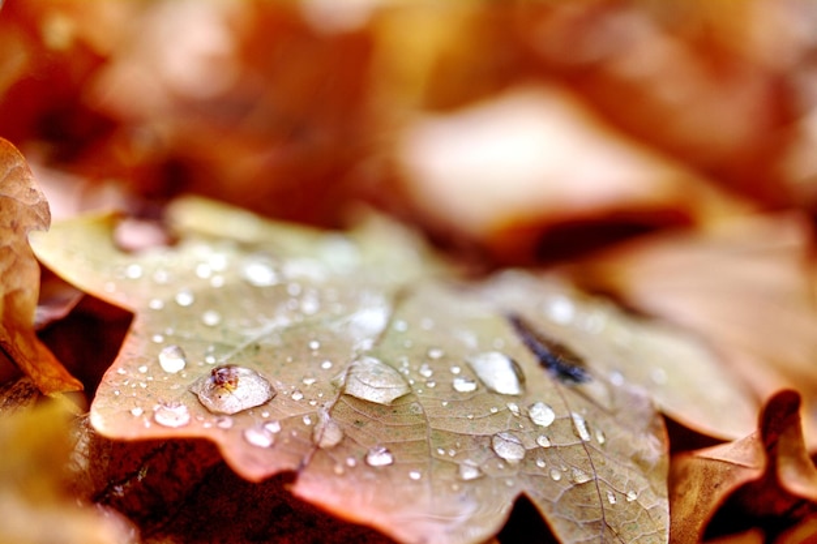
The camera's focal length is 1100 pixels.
**Question:** What's the range from the camera to the dry brown leaf seen at (543, 176)?
[1] 29 cm
[2] 16 cm
**Answer:** [2] 16 cm

